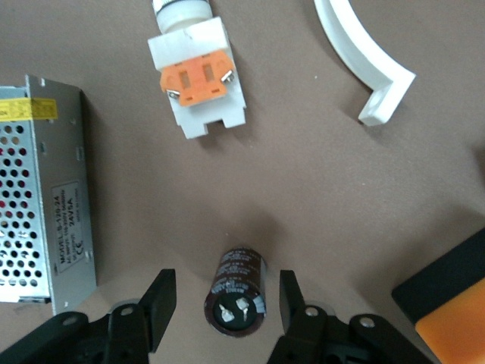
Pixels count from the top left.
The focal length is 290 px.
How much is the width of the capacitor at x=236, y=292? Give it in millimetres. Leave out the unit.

26

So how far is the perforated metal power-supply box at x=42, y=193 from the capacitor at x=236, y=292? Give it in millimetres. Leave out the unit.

105

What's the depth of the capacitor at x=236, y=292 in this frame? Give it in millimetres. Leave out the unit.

130

